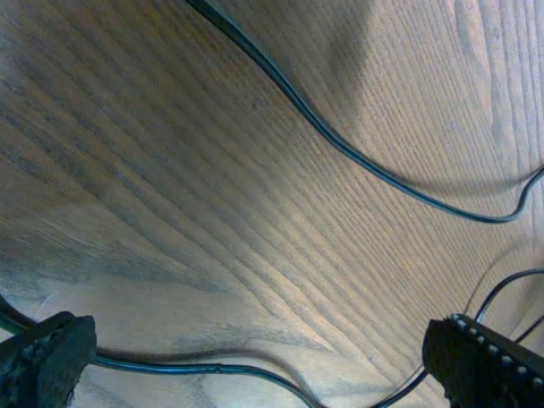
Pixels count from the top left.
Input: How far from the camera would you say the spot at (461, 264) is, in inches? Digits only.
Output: 11.5
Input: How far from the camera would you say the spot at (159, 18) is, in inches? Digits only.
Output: 4.6
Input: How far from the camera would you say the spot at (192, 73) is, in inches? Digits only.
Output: 5.1
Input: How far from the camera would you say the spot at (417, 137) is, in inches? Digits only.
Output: 8.2
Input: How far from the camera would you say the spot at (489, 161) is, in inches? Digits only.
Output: 10.2
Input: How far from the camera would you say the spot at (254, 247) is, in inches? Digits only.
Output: 6.8
